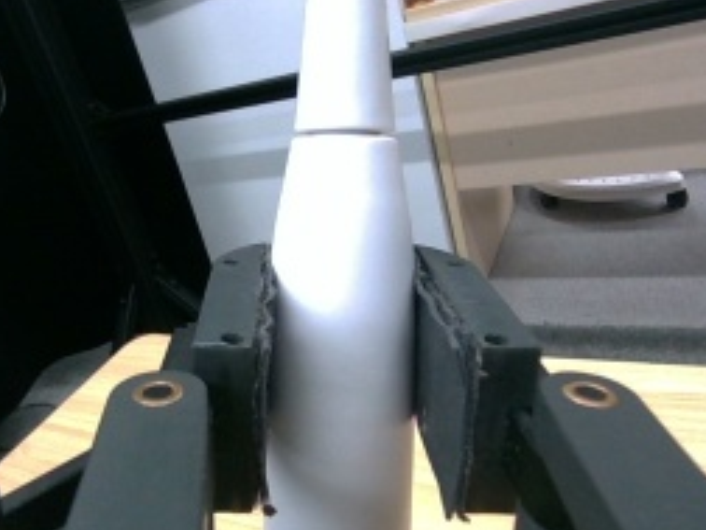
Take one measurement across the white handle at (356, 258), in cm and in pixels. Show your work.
Real size ≈ 2.2 cm
Endpoints: (272, 256), (412, 260)
Size in pixels = sqrt((412 - 272)^2 + (260 - 256)^2) = 140 px
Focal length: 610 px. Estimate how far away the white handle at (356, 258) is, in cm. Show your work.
Distance = focal length * real size / size in pixels = 610 * 2.2 / 140 = 9.6 cm
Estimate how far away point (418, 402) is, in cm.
9.6
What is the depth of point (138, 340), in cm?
61.8
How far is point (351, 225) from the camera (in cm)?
9.2
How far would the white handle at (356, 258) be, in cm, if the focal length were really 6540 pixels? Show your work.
Distance = focal length * real size / size in pixels = 6540 * 2.2 / 140 = 102.8 cm
